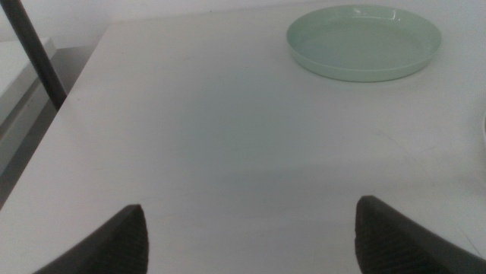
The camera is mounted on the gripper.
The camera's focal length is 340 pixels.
Operator: The gripper must shift which way to line up with the mint green bowl at <358, 43>, left or right?
Robot: Right.
Operator: Move the end effector until it points at the dark pole at <16, 14> — how far in each direction, sideways and vertical (cm)?
Robot: 23.6 cm left; 5.8 cm up.
Operator: In the gripper's frame, where vertically is the mint green bowl at <358, 43> compared with the gripper's line of pointing (cm)?
Robot: 1.8 cm up.
